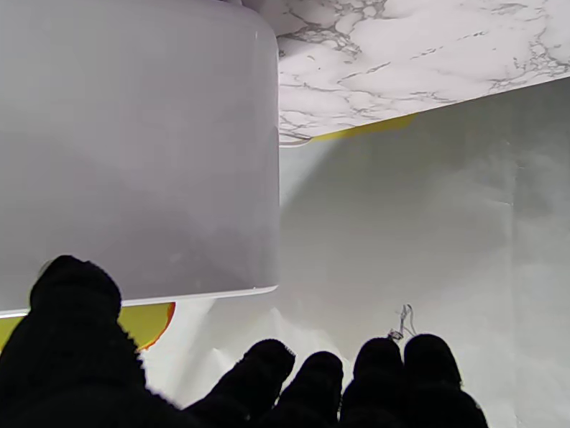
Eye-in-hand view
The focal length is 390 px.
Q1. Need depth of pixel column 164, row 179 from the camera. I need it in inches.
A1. The depth is 7.3 in.

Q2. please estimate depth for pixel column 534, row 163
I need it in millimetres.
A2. Around 546 mm.

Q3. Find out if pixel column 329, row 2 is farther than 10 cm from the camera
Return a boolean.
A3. True

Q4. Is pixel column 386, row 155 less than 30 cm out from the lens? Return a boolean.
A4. False

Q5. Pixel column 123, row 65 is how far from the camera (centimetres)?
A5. Close to 18.1 cm.

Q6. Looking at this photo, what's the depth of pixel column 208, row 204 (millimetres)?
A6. 196 mm or so.

